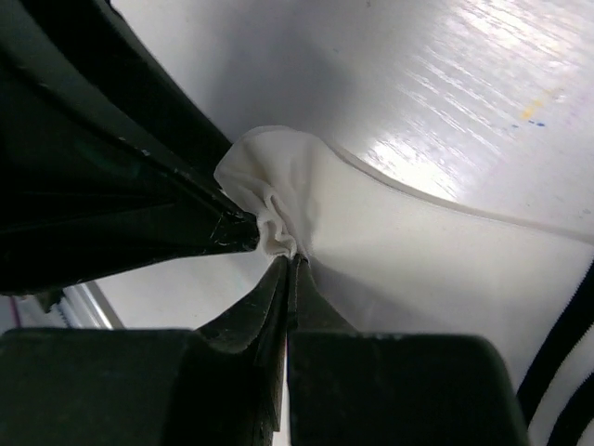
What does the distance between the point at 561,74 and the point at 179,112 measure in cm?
11.7

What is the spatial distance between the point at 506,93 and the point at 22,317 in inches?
20.85

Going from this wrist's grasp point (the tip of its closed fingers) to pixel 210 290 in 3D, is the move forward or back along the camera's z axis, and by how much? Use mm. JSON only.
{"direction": "forward", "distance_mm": 48}

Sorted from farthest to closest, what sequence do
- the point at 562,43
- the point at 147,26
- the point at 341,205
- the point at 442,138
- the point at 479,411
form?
1. the point at 147,26
2. the point at 341,205
3. the point at 442,138
4. the point at 562,43
5. the point at 479,411

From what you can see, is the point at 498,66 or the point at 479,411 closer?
the point at 479,411

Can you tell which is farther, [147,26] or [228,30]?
[147,26]

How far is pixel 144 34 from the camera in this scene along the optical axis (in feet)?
0.621

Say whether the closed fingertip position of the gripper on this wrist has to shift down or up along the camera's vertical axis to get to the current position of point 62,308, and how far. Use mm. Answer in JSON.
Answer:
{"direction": "down", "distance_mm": 64}

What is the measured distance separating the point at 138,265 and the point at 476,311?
0.359 ft

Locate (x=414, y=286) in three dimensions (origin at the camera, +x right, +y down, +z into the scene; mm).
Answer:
(38, 23, 126)

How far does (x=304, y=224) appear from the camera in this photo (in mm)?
145

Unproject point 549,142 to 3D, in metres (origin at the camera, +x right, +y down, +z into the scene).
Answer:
(0.065, -0.021, 0.095)

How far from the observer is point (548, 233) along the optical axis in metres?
0.099

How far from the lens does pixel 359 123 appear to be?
0.126m

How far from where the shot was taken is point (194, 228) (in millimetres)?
119

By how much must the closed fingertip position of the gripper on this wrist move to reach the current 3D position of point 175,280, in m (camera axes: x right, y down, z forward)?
(-0.071, 0.017, 0.067)

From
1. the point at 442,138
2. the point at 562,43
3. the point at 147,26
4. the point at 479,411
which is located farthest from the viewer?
the point at 147,26

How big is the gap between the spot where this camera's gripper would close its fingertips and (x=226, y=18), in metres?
0.108

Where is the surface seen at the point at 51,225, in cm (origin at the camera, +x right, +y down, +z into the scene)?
(-6.9, 0.1, 9.9)

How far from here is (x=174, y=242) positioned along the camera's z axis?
0.120m

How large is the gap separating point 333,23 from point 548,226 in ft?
0.306

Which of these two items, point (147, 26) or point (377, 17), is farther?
point (147, 26)

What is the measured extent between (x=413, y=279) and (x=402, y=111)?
5.6 cm

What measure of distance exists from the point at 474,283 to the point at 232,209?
8.1cm

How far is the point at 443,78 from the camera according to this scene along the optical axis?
0.108 m

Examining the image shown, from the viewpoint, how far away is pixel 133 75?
0.119 metres

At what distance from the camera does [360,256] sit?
13.7 cm
